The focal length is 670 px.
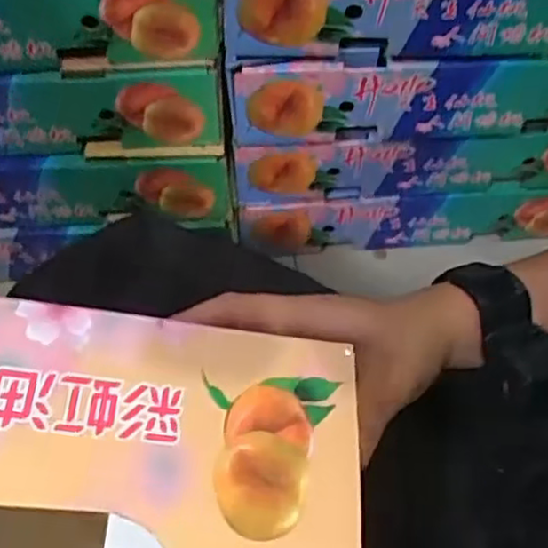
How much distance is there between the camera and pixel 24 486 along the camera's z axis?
0.767ft

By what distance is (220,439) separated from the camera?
0.260 metres

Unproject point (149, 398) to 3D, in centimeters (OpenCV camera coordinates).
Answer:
(-4.6, 4.5, 25.7)

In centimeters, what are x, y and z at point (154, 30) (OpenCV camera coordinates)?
(-9.6, -19.5, 51.8)

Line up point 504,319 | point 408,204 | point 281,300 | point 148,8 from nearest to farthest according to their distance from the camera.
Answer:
point 281,300 → point 504,319 → point 148,8 → point 408,204

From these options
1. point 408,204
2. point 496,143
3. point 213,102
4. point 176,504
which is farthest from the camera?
point 408,204

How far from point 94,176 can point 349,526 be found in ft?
1.529

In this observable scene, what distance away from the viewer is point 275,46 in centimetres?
53.5

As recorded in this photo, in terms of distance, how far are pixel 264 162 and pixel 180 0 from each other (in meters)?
0.190

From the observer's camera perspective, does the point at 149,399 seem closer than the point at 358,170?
Yes

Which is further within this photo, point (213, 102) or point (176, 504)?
point (213, 102)

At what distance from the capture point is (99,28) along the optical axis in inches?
20.37

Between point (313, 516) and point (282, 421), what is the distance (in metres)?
0.035

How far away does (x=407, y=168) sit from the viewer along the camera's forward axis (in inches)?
27.16

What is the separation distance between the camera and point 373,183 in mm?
707

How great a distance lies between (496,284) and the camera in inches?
15.67

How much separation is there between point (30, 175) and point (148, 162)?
11.4 cm

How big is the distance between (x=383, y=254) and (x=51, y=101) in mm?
413

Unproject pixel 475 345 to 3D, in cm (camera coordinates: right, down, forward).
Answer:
(11.4, 3.9, 39.5)

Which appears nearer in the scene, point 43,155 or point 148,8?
point 148,8

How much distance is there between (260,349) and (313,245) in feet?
1.679

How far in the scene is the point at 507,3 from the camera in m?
0.503

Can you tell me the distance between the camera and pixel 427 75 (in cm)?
56.8
